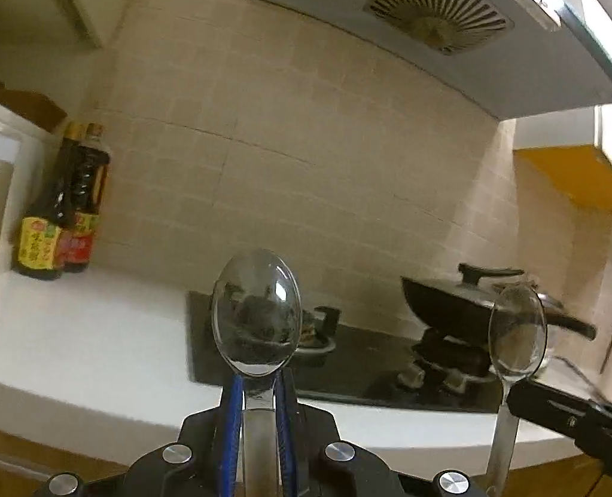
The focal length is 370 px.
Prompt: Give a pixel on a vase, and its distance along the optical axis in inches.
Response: No vase in this image.

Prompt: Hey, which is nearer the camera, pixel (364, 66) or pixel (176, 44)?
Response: Pixel (176, 44).

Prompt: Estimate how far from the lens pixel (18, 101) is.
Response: About 19.2in.

